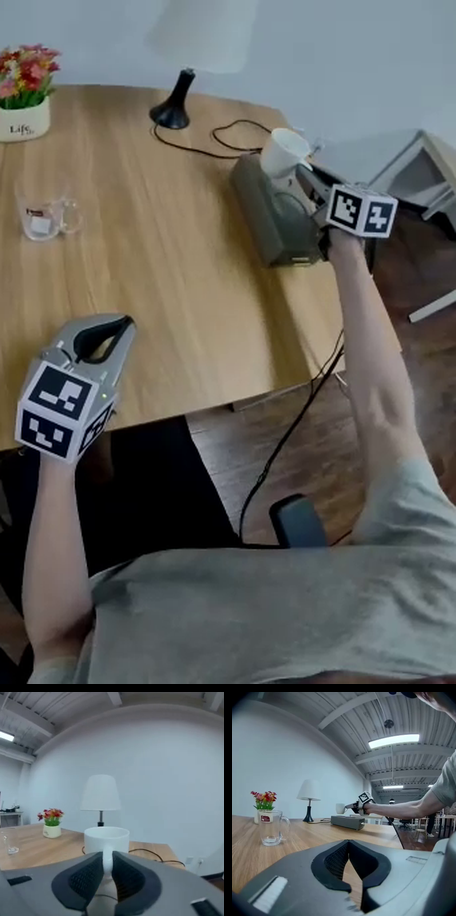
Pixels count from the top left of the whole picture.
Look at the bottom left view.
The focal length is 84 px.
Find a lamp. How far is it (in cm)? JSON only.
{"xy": [101, 795], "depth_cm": 34.7}
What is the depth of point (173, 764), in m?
0.493
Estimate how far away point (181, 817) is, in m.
0.471
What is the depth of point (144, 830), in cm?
56.7
